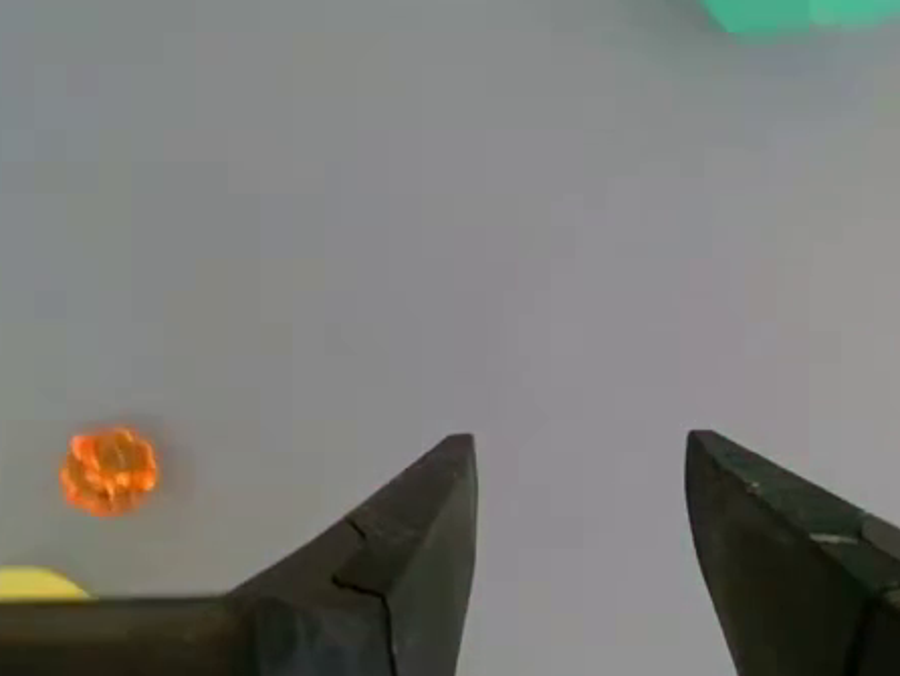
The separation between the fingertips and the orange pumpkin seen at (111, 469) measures 14.2 cm.
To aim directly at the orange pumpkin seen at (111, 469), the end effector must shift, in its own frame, down.
